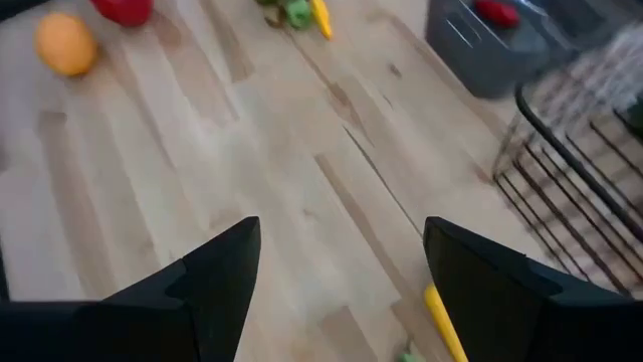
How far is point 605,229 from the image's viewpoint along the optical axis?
0.918 ft

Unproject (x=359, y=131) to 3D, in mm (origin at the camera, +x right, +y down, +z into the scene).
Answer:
(41, -49, 339)

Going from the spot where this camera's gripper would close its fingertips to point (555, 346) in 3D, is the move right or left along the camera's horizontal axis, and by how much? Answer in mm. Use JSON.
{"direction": "right", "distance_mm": 31}

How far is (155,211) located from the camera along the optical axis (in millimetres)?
328

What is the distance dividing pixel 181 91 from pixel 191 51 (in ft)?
0.188

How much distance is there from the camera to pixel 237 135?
0.351 meters

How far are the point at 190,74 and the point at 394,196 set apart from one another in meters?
0.275

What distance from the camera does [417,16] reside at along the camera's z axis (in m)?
0.384

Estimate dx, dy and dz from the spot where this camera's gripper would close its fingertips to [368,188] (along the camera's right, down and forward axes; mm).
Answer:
(36, -9, 207)

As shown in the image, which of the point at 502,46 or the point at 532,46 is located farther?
the point at 532,46

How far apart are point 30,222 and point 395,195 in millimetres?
374

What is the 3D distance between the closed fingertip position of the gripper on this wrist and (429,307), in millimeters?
199

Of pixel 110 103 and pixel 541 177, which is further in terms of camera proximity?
pixel 110 103

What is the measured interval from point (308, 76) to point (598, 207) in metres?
0.306

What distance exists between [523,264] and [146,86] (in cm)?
42.3

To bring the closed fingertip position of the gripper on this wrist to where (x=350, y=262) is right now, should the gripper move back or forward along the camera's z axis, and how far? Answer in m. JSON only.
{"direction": "forward", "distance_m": 0.184}

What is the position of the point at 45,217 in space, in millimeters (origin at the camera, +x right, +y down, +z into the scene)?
(-286, 41, 337)

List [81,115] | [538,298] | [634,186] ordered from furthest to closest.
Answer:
1. [81,115]
2. [634,186]
3. [538,298]

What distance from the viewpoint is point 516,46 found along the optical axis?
355 mm

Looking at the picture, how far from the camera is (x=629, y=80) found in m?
0.328

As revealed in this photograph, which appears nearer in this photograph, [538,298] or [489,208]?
[538,298]

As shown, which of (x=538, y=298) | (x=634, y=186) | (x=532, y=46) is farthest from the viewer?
(x=532, y=46)

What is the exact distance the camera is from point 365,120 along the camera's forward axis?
34.3cm

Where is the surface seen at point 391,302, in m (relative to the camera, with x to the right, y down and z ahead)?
(0.061, 0.105, 0.278)

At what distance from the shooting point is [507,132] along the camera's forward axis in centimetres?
32.3

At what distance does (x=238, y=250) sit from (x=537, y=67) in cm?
31.4

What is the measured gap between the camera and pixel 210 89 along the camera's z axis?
14.79 inches
